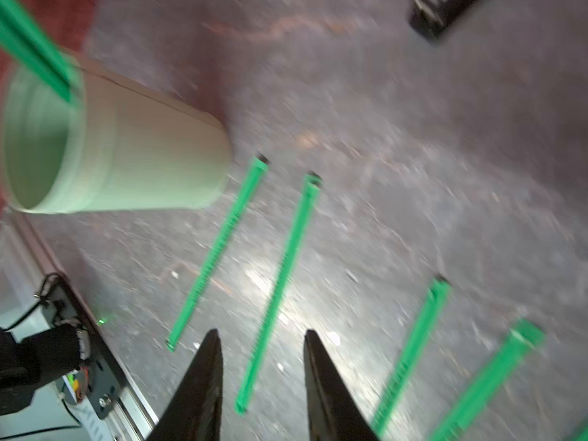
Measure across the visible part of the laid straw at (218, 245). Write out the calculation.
Physical size ~ 23.8 cm
Endpoints: (168, 347), (262, 159)
Size in the image = sqrt((262 - 168)**2 + (347 - 159)**2) = 210 px
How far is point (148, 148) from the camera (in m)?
0.203
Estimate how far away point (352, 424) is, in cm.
6.1
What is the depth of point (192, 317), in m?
0.315
